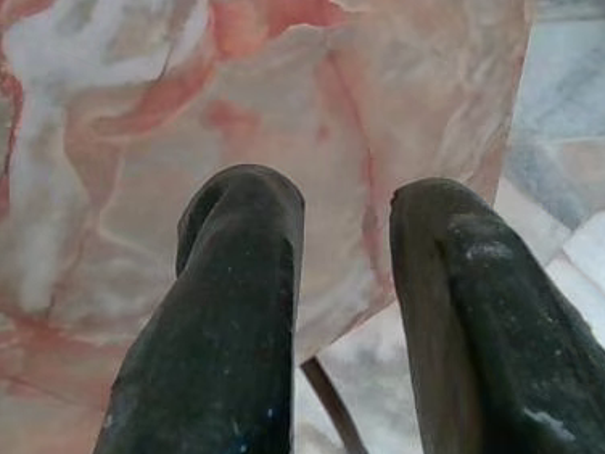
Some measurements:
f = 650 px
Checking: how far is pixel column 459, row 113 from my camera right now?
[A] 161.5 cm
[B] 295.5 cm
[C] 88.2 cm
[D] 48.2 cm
[D] 48.2 cm
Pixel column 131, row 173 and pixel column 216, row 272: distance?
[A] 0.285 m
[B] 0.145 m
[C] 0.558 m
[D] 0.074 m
[A] 0.285 m
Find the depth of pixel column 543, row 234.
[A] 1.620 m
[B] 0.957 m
[B] 0.957 m
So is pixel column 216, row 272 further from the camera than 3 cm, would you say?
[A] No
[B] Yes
[B] Yes
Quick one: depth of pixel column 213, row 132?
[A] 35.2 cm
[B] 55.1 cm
[A] 35.2 cm
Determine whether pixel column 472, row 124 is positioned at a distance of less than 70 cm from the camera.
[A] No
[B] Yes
[B] Yes
